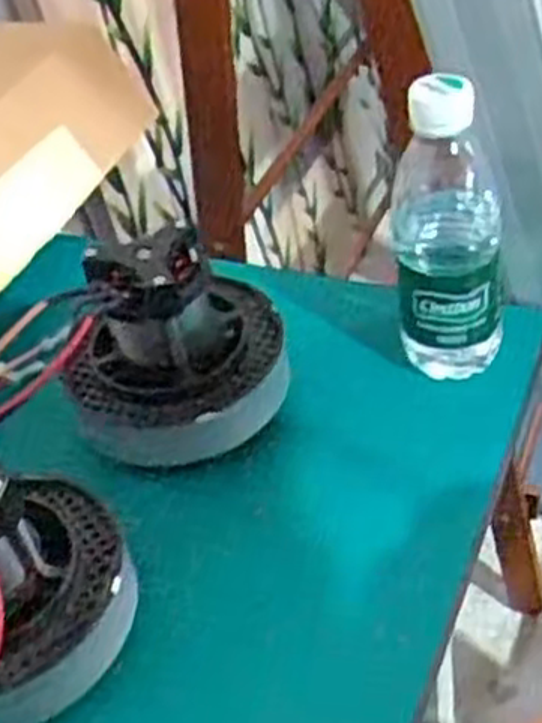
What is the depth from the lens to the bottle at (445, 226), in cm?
56.9
